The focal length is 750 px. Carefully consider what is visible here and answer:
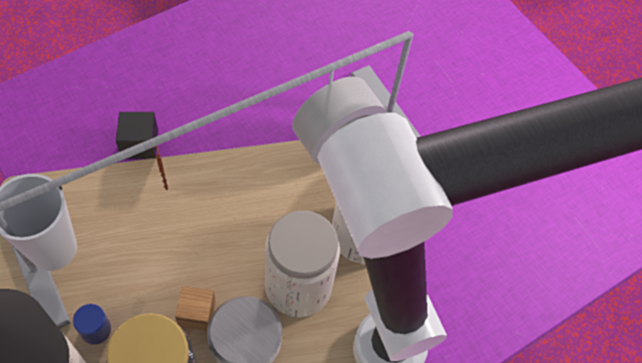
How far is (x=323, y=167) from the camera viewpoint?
47.0cm

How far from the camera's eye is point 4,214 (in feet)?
2.589

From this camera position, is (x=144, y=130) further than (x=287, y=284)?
Yes

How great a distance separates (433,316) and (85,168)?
1.273 ft

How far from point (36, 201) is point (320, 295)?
1.095ft

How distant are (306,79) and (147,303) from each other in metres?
0.327

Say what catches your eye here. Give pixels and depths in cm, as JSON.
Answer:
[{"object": "block", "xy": [194, 307], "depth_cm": 85.0}, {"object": "cylinder", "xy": [91, 323], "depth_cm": 82.8}]

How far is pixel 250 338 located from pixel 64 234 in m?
0.236

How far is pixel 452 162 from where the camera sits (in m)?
0.458

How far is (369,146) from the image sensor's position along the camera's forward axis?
447 millimetres

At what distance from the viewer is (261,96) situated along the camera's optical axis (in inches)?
32.68

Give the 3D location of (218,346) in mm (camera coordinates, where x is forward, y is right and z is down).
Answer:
(834, -114, 185)

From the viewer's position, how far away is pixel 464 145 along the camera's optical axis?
0.464 m

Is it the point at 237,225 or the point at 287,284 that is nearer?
the point at 287,284

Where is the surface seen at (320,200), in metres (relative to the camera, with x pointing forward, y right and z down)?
(0.969, -0.001, 0.025)

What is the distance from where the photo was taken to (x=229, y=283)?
907 millimetres

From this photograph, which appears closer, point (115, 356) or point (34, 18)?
point (115, 356)

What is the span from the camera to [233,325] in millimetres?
846
